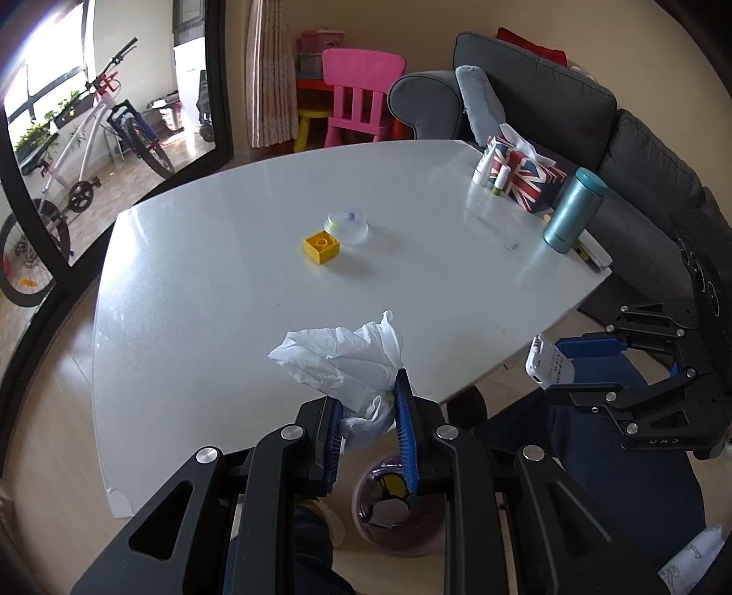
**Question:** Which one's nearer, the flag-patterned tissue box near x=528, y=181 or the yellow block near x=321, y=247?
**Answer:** the yellow block

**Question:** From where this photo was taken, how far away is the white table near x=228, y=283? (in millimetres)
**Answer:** 311 millimetres

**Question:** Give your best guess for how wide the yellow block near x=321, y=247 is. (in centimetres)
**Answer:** 4 centimetres

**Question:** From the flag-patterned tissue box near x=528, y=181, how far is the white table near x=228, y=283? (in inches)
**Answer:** 22 inches

